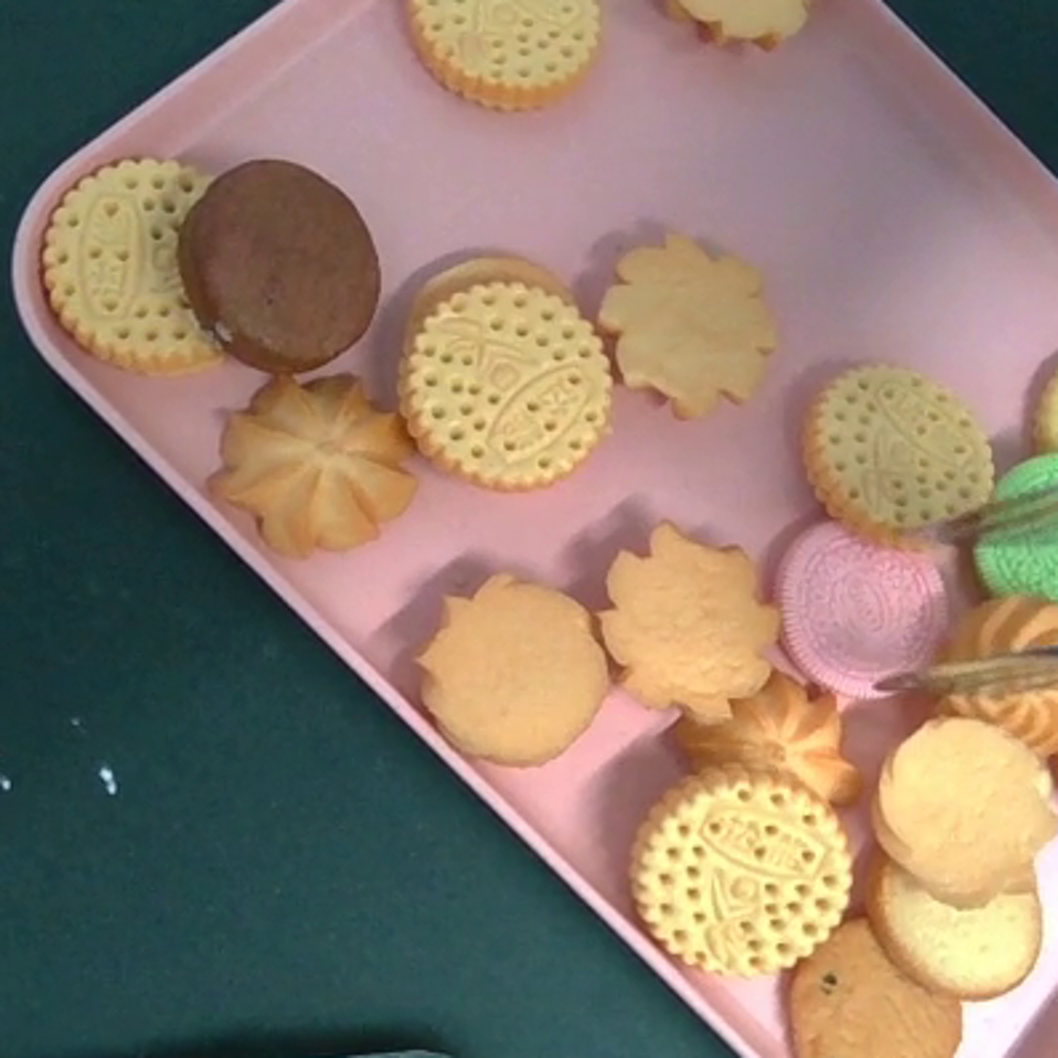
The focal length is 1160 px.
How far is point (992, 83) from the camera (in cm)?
32.2
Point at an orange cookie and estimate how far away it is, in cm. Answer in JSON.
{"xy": [875, 1024], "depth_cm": 25.8}
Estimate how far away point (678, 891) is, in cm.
24.7
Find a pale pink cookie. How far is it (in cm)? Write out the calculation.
Pixel: (859, 590)
Endpoints: (780, 586), (937, 645)
Span in pixels = sqrt((937 - 780)**2 + (645 - 586)**2) = 168 px
Real span ~ 4.2 cm
Depth = focal length * real span / span in pixels = 1160 * 4.2 / 168 = 29.0 cm
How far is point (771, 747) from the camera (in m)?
0.259
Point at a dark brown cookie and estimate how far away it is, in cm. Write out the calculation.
Pixel: (278, 246)
Endpoints: (219, 176), (337, 353)
Span in pixels = sqrt((337 - 219)**2 + (353 - 176)**2) = 213 px
Real span ~ 4.3 cm
Depth = focal length * real span / span in pixels = 1160 * 4.3 / 213 = 23.4 cm
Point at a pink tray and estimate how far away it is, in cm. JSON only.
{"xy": [811, 153], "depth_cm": 30.3}
